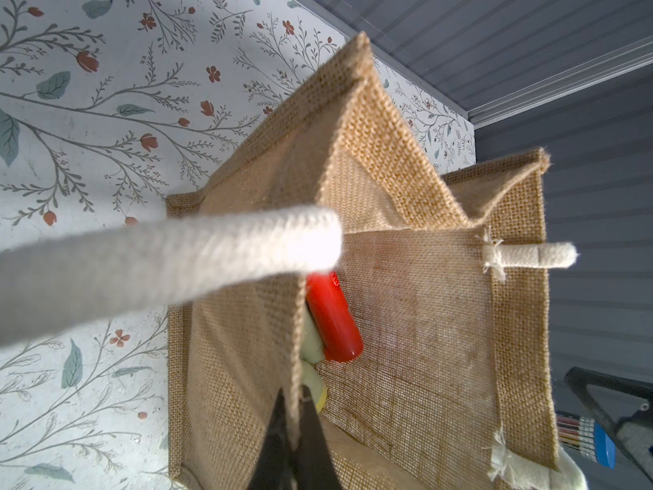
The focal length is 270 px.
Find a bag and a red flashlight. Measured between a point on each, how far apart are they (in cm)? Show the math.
Bag: pixel (443, 393), depth ≈ 21.4 cm
Red flashlight: pixel (326, 300), depth ≈ 26.4 cm
Gap across the image ≈ 10.4 cm
Depth gap = 26.4 - 21.4 = 5.0 cm
Straight-line distance = √(gap across the image² + depth gap²) = √(10.4² + 5.0²) = 11.5 cm
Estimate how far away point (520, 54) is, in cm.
54.0
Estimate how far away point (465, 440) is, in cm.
19.9
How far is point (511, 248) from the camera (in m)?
0.176
